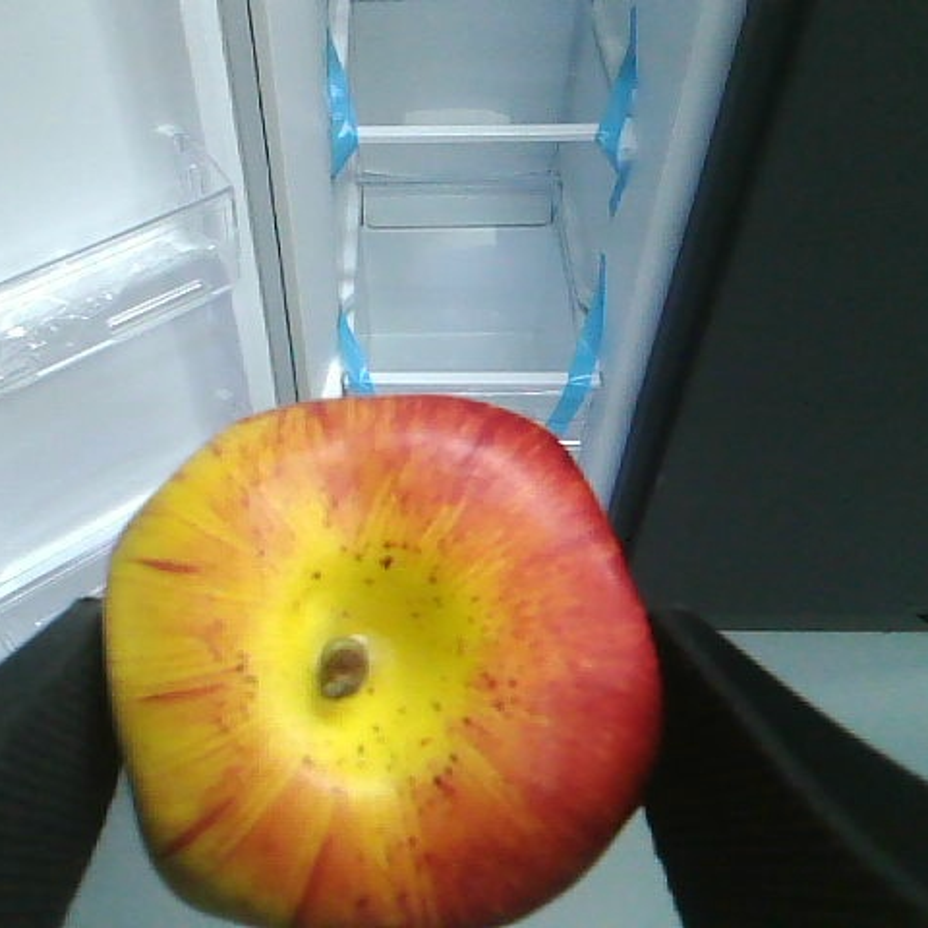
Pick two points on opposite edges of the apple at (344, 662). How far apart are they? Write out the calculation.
Physical size: about 6.0 cm
Edges: (109, 662), (656, 662)
Apparent size = 656 - 109 = 547 px
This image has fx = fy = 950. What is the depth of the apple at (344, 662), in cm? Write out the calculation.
Depth = focal length * physical size / apparent size = 950 * 6.0 / 547 = 10.4 cm
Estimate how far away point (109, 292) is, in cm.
65.9
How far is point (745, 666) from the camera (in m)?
0.102
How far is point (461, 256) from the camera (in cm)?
130.4
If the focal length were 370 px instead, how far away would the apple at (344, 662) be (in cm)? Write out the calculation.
Depth = focal length * physical size / apparent size = 370 * 6.0 / 547 = 4.1 cm
